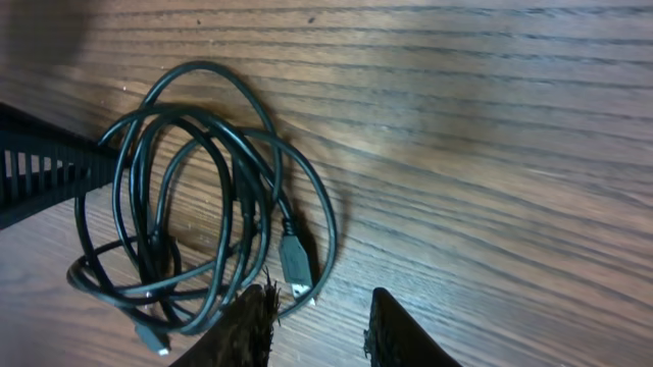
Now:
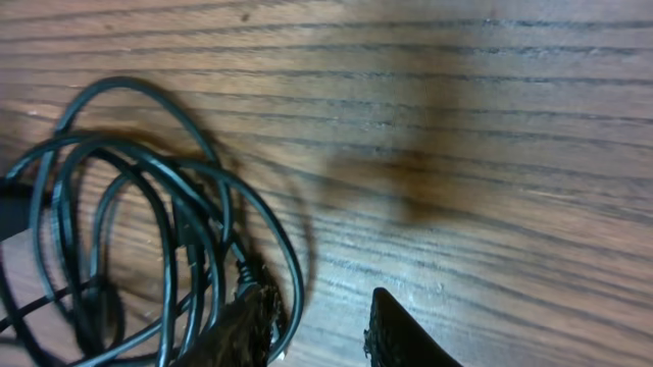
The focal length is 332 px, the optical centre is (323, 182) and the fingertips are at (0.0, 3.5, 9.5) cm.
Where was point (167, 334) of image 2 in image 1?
[219, 271]
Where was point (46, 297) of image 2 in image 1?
[118, 241]
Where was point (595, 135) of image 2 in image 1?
[583, 126]
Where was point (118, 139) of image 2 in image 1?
[196, 109]
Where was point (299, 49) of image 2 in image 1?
[352, 47]
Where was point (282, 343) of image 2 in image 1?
[312, 291]
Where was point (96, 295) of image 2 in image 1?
[158, 244]
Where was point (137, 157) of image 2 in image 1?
[209, 125]
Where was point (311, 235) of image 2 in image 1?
[348, 199]
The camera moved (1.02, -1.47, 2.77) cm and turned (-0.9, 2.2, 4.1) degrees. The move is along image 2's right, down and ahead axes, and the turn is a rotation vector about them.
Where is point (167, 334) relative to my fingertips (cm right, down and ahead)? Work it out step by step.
In image 1: (219, 271)
Lens distortion: small
Corrected for the turn = (219, 271) rotated by (0.9, -2.2, -4.1) degrees = (212, 274)
Disparity in y = 274 - 334 = -60 px
Pixels from centre = 274 - 182 = 92 px
Depth = (focal length · move down - pixels from centre · move ahead) / disparity = (332 · (-1.47) - 92 · 2.77) / (-60) = (-488.04 - 254.84) / (-60) = -742.88 / (-60) = 12.4 cm
Right of the camera = (x - centre x) · depth / focal length = (167 - 323) · 12.4 / 332 = -5.8 cm
Down from the camera = (y - centre y) · depth / focal length = (334 - 182) · 12.4 / 332 = 5.7 cm
Offset = (right, down, depth) - fingertips = (-5.8, 5.7, 12.4) - (0.0, 3.5, 9.5) = (-5.8, 2.2, 2.9) cm
Is that point where the fingertips would close? no
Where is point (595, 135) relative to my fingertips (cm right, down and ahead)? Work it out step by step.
In image 1: (583, 126)
Lens distortion: small
Corrected for the turn = (583, 126) rotated by (0.9, -2.2, -4.1) degrees = (559, 105)
Disparity in x = 559 - 595 = -36 px
Pixels from centre = 559 - 323 = 236 px
Depth = (focal length · move right - pixels from centre · move ahead) / disparity = (332 · 1.02 - 236 · 2.77) / (-36) = (338.64 - 653.72) / (-36) = -315.08 / (-36) = 8.8 cm
Right of the camera = (x - centre x) · depth / focal length = (595 - 323) · 8.8 / 332 = 7.2 cm
Down from the camera = (y - centre y) · depth / focal length = (135 - 182) · 8.8 / 332 = -1.2 cm
Offset = (right, down, depth) - fingertips = (7.2, -1.2, 8.8) - (0.0, 3.5, 9.5) = (7.2, -4.7, -0.7) cm
Is that point where the fingertips would close? no
